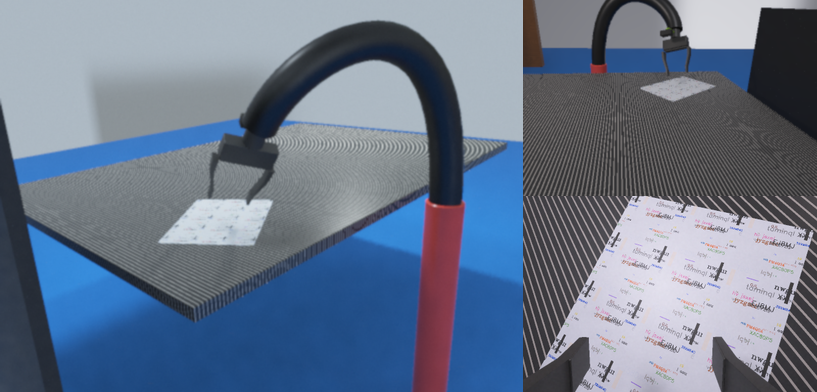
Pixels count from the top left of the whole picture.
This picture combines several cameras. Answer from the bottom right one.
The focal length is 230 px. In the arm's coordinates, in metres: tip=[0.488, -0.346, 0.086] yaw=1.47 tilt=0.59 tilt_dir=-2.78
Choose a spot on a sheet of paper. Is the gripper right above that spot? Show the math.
Sheet of paper: pixel (675, 316)
Where the gripper would land: (671, 354)
Gap right in the image ≈ 0.003 m
Gap up in the image ≈ 0.036 m
Image right, in the arm's axes = (cos(yaw), sin(yaw)) = (cos(1.47), sin(1.47)) = (0.101, 0.995)
Image up, in the arm's axes = (-sin(yaw), cos(yaw)) = (-0.995, 0.101)
Move = gap right × image right + gap up × image up = 0.003 × (0.101, 0.995) + 0.036 × (-0.995, 0.101) = (-0.036, 0.007) m
New position = tip + move = (0.488, -0.346) + (-0.036, 0.007) = (0.452, -0.339) m
Distance to move = √((-0.036)² + 0.007²) = 0.037 m
Lined up (within 0.02 m)? 0.037 ≥ 0.02, so no
